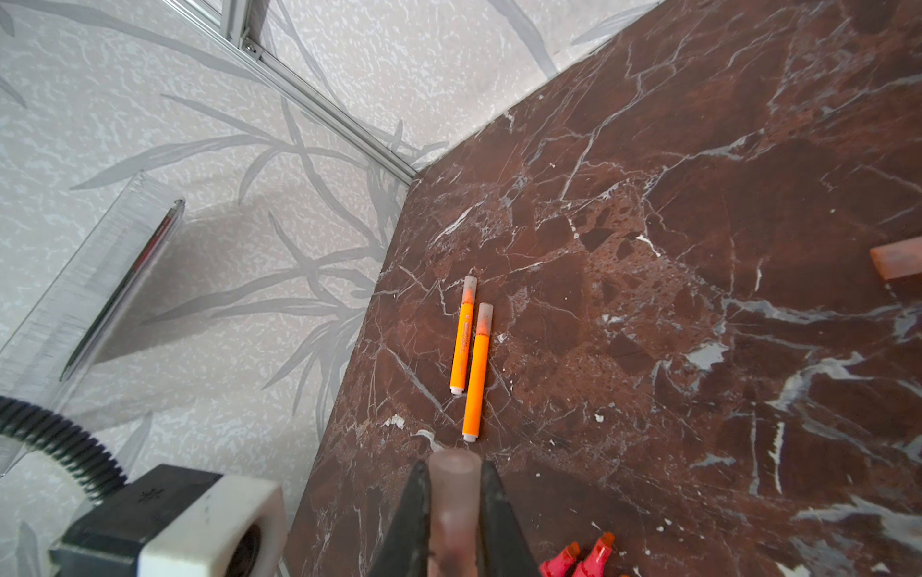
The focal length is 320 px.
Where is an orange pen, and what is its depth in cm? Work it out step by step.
Position in the image: (462, 341)
Edges: (456, 395), (472, 276)
Span in pixels = √((472 − 456)² + (395 − 276)²) = 120 px
Real span ≈ 13.4 cm
Depth = focal length × real span / span in pixels = 320 × 13.4 / 120 = 35.7 cm
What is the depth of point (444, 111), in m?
0.613
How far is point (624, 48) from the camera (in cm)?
36.9
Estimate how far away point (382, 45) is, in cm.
53.2
